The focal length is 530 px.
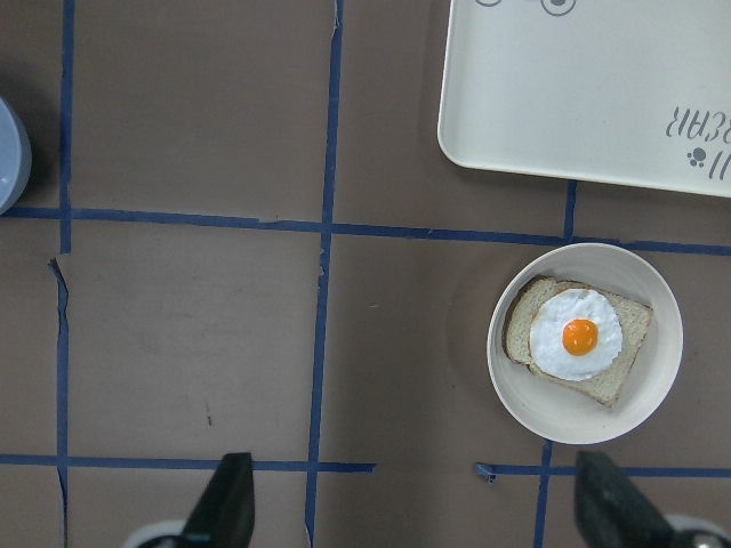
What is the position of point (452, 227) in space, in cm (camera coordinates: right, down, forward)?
(8.1, -4.5, 52.0)

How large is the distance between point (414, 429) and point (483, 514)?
0.120 m

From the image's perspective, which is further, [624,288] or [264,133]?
[624,288]

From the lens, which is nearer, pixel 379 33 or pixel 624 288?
pixel 379 33

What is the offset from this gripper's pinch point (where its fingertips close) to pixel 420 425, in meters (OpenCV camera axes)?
(0.039, 0.096, 0.375)

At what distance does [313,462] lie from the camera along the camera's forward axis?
1.740ft

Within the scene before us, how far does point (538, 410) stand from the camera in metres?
0.534

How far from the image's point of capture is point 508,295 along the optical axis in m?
0.513

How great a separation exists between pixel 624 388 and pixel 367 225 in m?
0.313

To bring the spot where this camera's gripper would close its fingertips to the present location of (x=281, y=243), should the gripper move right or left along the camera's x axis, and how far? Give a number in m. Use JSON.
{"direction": "left", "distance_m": 0.097}

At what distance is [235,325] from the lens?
511 mm

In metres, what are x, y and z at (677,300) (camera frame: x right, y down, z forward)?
(0.319, 0.029, 0.548)

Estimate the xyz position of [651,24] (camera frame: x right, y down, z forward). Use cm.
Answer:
(27.6, -24.5, 51.7)

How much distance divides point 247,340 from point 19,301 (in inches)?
8.37

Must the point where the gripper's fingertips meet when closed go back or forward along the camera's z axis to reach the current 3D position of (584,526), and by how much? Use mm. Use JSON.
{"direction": "back", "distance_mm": 20}

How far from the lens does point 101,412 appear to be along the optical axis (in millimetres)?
508

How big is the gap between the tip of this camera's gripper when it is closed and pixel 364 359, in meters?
0.366

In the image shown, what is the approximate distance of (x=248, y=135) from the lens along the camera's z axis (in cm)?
49.6

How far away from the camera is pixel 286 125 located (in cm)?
49.8

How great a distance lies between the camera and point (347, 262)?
20.26 inches

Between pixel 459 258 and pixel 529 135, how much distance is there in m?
0.138

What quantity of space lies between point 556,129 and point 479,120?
3.09 inches

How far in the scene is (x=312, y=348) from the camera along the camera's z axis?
520 millimetres

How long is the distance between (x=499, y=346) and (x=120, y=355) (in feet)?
1.206
